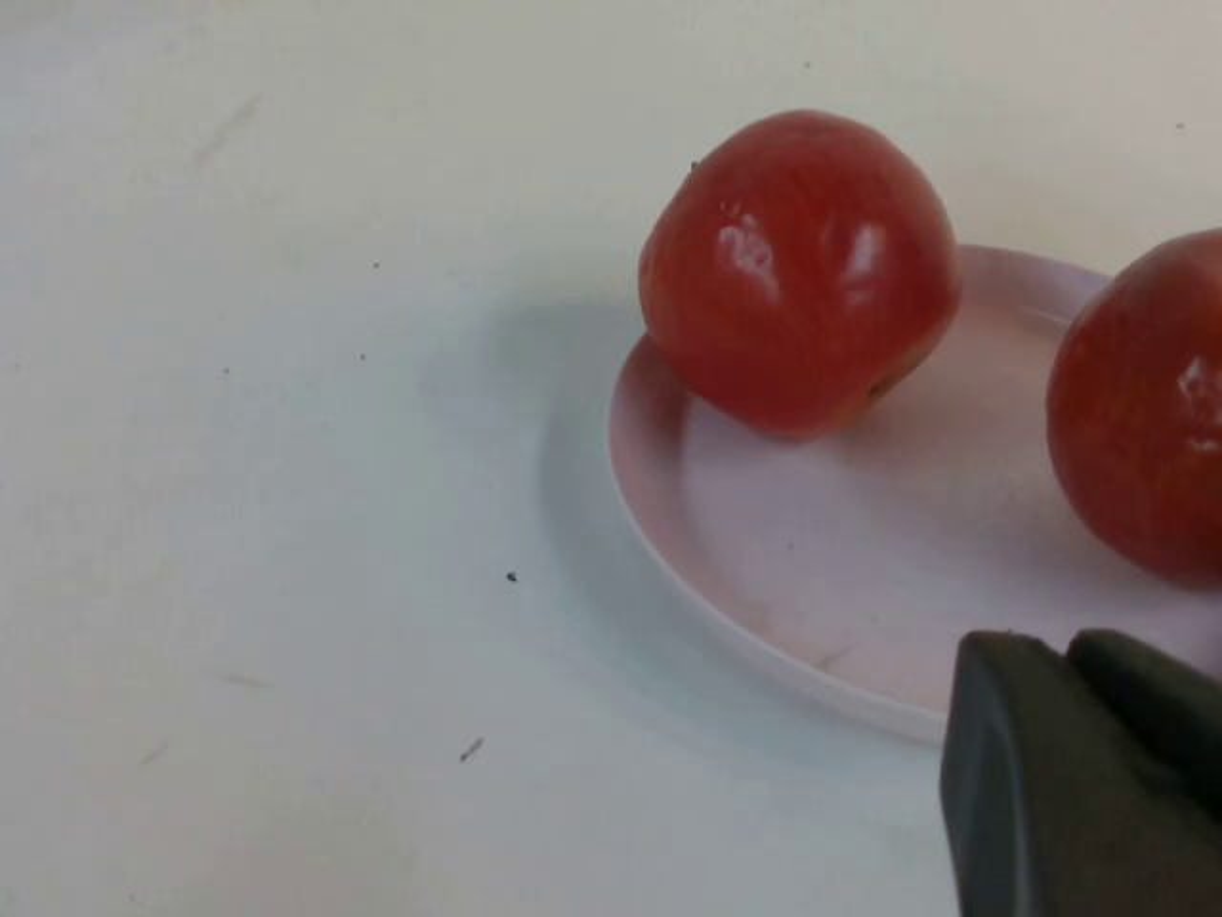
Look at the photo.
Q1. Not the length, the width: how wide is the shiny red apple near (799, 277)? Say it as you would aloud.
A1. Eight centimetres.

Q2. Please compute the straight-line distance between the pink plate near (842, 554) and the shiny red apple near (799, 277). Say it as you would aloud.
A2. Seven centimetres.

